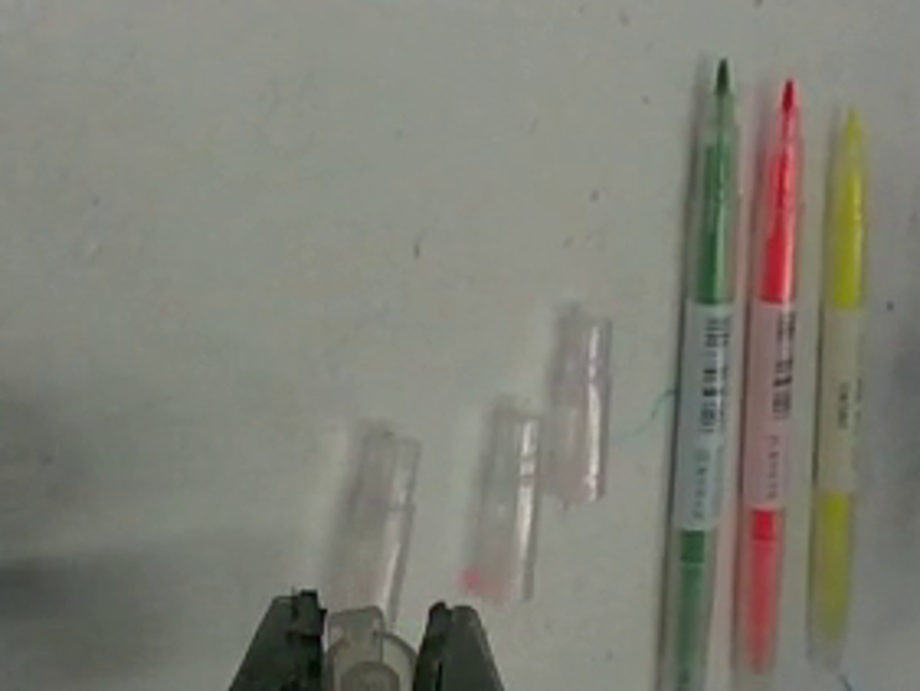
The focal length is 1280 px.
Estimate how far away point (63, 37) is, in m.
0.144
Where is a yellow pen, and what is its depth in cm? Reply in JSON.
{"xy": [843, 227], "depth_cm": 28.6}
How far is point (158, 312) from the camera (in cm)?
16.2
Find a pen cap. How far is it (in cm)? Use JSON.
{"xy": [574, 430], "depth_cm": 23.4}
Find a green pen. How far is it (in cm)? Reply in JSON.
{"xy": [712, 234], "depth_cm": 24.5}
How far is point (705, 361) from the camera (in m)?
0.251
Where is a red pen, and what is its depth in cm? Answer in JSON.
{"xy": [771, 319], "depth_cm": 26.8}
